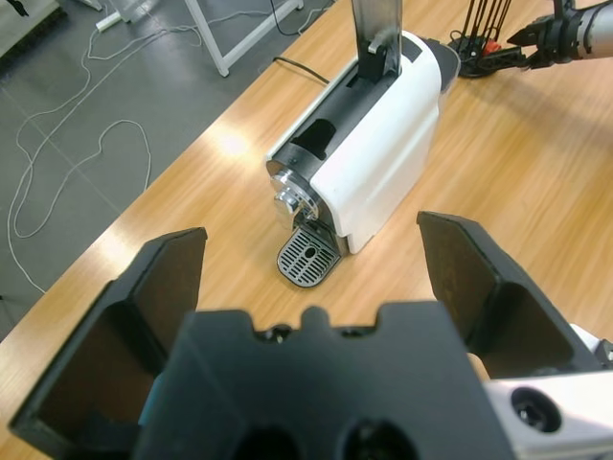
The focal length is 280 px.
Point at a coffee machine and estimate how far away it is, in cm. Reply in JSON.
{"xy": [369, 158], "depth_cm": 27.7}
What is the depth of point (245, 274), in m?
0.47
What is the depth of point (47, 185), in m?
1.71
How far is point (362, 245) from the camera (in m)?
0.44
